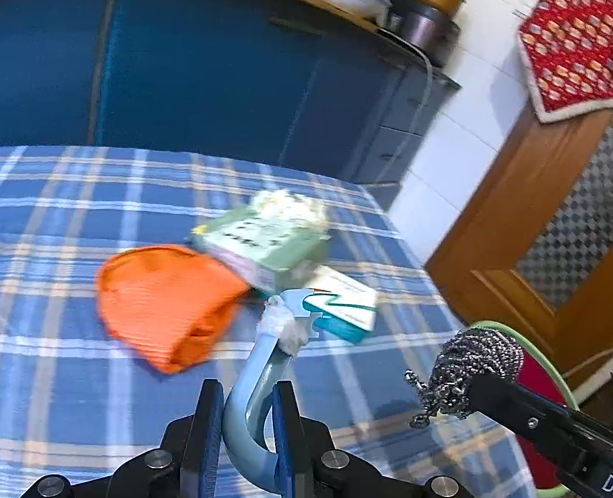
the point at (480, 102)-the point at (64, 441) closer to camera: the point at (64, 441)
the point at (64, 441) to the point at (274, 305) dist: 5.2 in
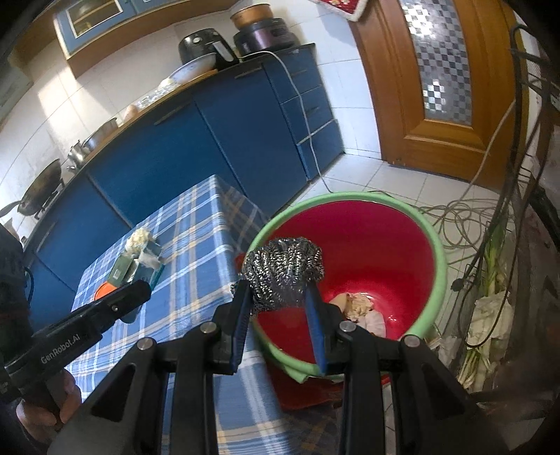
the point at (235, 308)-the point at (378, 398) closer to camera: the point at (378, 398)
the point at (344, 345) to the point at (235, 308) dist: 1.9 in
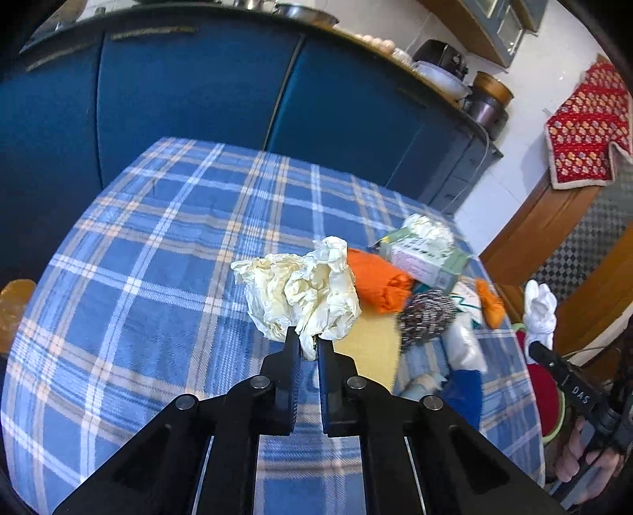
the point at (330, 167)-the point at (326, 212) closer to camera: the point at (326, 212)
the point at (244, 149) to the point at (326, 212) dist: 6.8 in
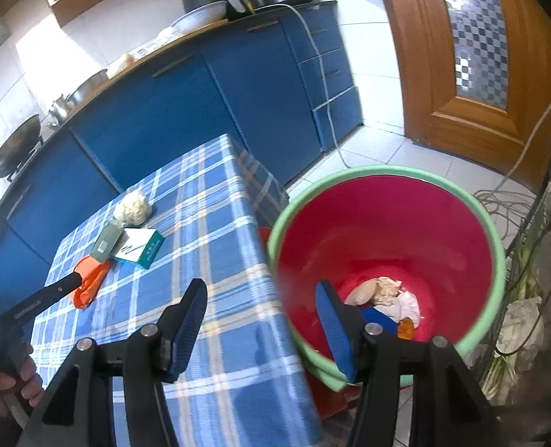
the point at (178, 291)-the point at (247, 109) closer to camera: the point at (178, 291)
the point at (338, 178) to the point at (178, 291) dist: 8.8 in
